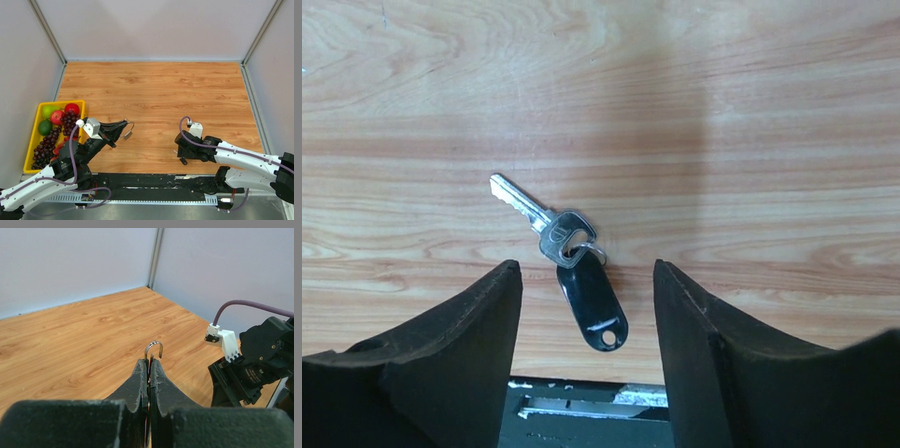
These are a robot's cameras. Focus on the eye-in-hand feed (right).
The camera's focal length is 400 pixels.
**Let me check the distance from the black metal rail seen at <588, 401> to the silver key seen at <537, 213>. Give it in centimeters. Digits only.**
11.1

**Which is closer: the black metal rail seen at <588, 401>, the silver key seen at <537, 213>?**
silver key

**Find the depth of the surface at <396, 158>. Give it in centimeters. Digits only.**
17.5

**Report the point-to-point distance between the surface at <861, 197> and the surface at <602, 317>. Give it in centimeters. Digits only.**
11.5

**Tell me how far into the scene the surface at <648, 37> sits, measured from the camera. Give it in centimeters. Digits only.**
14.7

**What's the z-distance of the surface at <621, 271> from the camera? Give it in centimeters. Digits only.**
18.5

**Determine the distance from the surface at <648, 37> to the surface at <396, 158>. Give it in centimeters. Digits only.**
11.9

